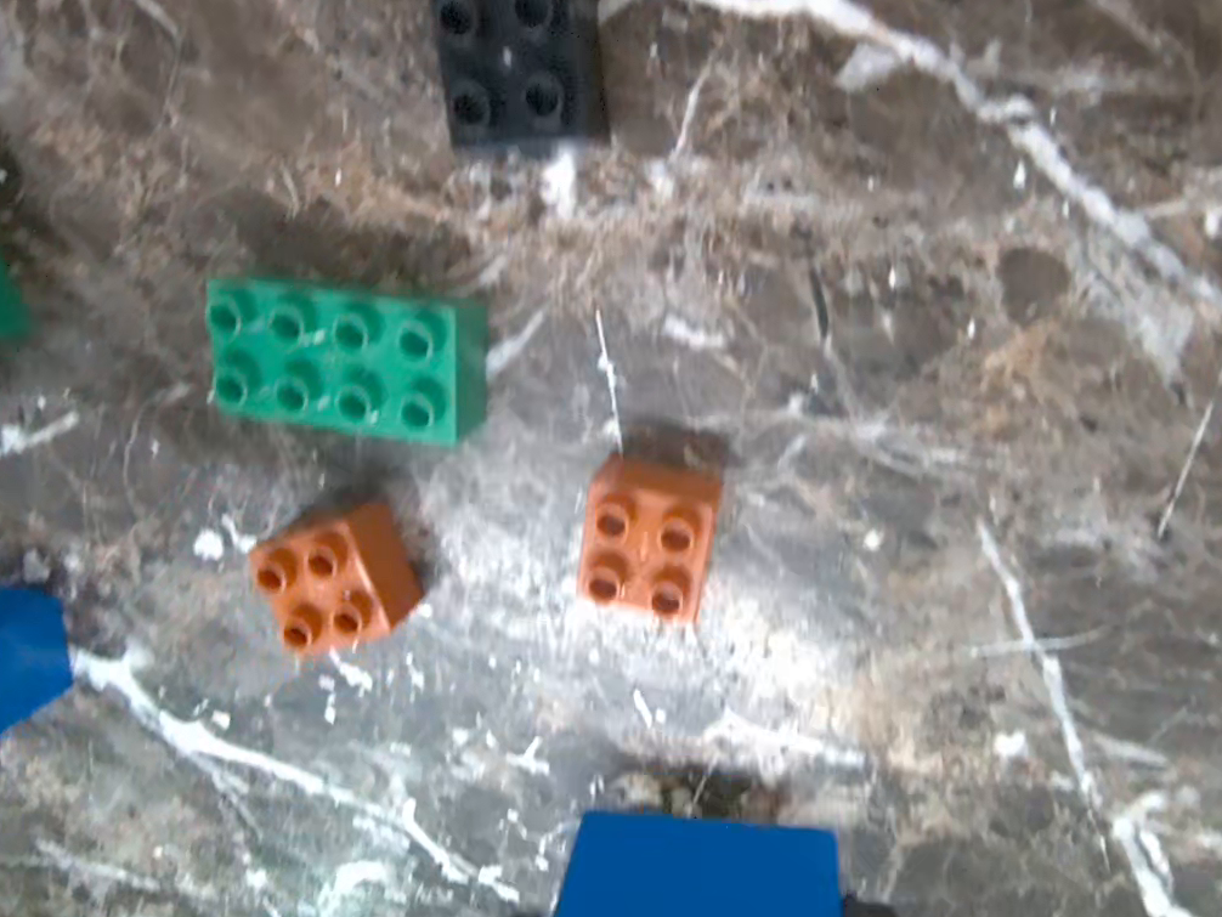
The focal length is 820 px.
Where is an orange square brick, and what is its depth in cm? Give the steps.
Pixel: (649, 526)
Opposite edges: (584, 526), (709, 552)
Apparent span = sqrt((709 - 584)^2 + (552 - 526)^2) = 128 px
Actual span: about 3.1 cm
Depth = focal length * actual span / apparent span = 820 * 3.1 / 128 = 19.9 cm
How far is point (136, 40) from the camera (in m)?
0.203
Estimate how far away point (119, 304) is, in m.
0.225
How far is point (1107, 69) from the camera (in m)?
0.176
